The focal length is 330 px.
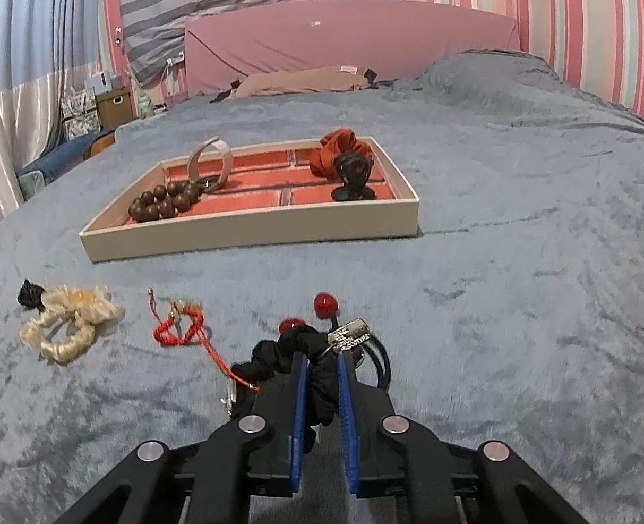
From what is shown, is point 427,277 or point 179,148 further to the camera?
point 179,148

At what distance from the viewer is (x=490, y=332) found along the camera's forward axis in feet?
0.599

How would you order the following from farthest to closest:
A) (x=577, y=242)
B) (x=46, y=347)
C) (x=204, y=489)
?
(x=577, y=242) > (x=46, y=347) > (x=204, y=489)

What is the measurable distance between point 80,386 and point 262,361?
0.132m

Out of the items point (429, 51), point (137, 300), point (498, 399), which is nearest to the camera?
point (498, 399)

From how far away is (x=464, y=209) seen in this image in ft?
1.071

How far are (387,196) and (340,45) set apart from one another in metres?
1.625

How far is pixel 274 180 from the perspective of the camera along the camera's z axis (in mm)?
418

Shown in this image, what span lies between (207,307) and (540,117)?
2.518 feet

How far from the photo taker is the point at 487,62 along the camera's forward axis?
1.209 metres

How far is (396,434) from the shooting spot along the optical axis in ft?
0.225

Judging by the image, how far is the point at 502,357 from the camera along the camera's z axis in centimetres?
16.5

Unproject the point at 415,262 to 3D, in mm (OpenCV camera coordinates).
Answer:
(73, 0, 252)

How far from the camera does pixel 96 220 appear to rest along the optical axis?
0.967ft

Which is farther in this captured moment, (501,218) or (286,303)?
(501,218)

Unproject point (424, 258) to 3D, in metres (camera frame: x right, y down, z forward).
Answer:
(0.082, -0.004, 0.256)

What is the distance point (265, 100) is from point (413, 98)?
1.846 feet

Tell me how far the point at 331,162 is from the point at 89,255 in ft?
0.966

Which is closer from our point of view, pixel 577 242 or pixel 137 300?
pixel 137 300

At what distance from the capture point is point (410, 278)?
0.771ft

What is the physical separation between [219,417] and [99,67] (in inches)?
104.09

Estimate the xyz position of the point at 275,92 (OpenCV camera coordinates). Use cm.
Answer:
(-21.6, -80.9, 141.1)

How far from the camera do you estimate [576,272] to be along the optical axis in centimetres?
21.6
